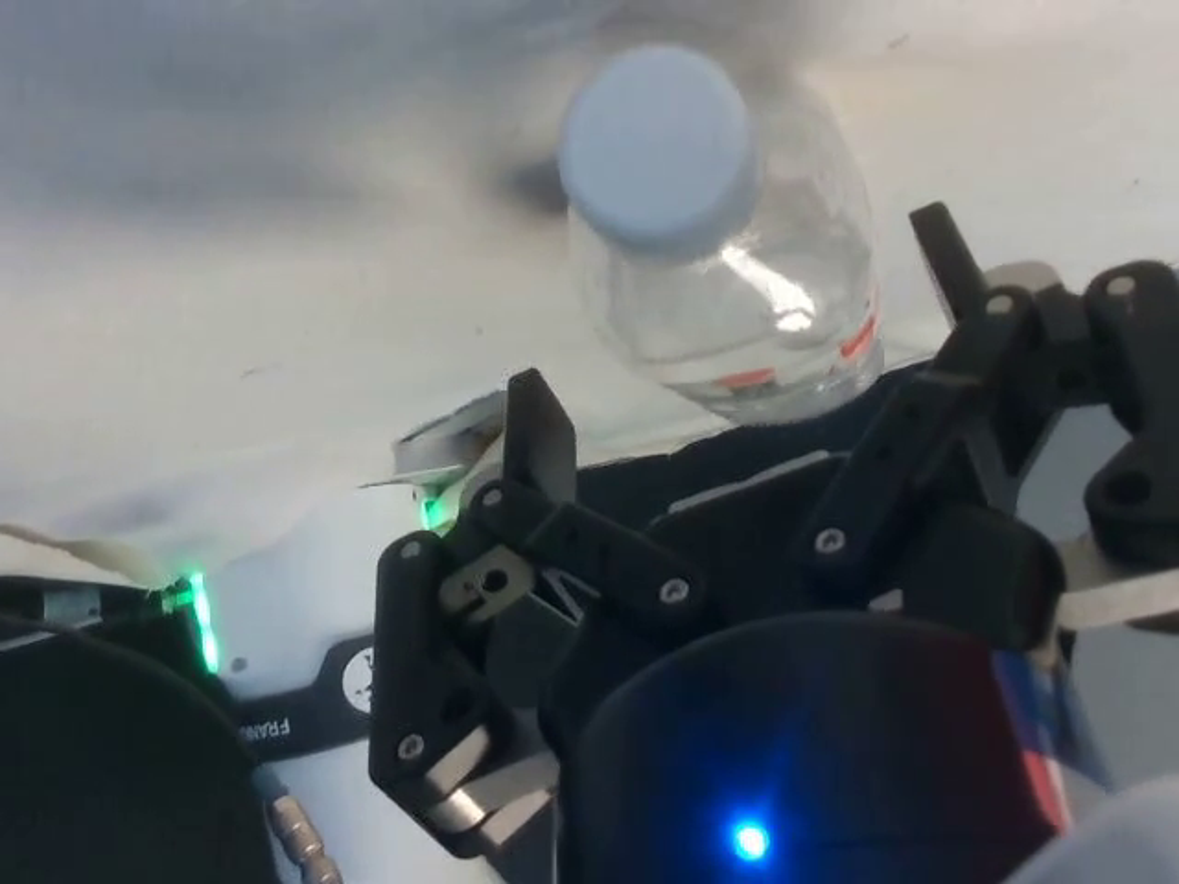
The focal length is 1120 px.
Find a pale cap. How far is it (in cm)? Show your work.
Pixel: (660, 146)
Opposite edges: (597, 76), (729, 232)
Span in pixels = √((729 - 597)² + (232 - 76)²) = 204 px
Actual span ≈ 3.3 cm
Distance from the camera = focal length × actual span / span in pixels = 1120 × 3.3 / 204 = 18.1 cm
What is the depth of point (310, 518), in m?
0.634
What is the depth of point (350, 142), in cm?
22.7
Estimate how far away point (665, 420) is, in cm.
84.7
